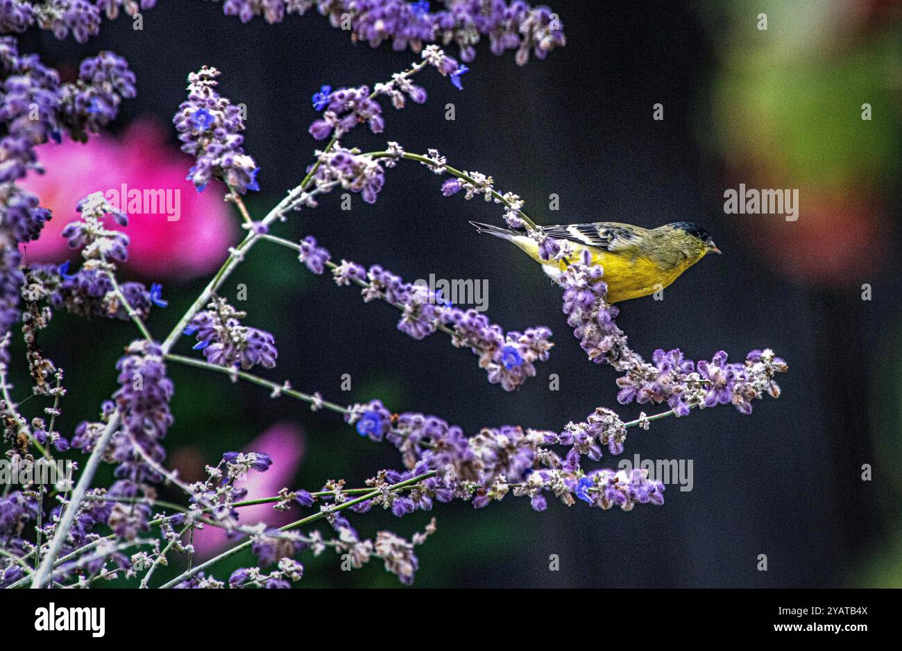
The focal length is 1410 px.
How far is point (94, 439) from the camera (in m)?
0.450
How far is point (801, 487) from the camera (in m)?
0.844
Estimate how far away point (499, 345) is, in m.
0.451
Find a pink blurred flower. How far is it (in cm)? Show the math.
Position in the image: (152, 195)
Edges: (38, 157), (233, 240)
Size in the image = √((233 - 38)² + (240 - 157)²) = 212 px
Physical size ≈ 10.8 cm
Distance from the camera = focal length · physical size / size in the image = 1410 · 10.8 / 212 = 71.8 cm
